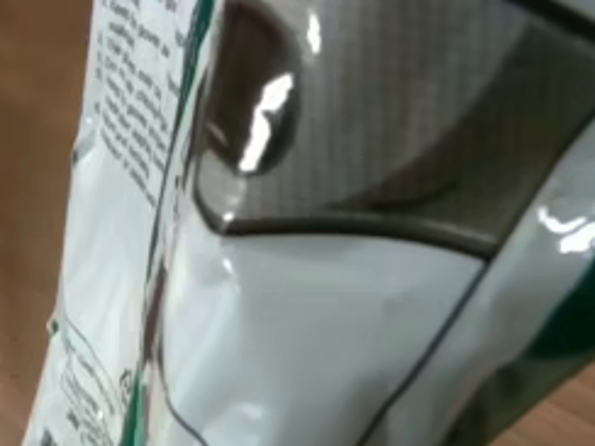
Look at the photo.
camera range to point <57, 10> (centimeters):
47.6
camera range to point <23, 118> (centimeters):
46.0
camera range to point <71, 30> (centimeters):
46.5
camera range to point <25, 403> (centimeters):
38.9
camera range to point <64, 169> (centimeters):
43.1
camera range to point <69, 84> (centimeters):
45.1
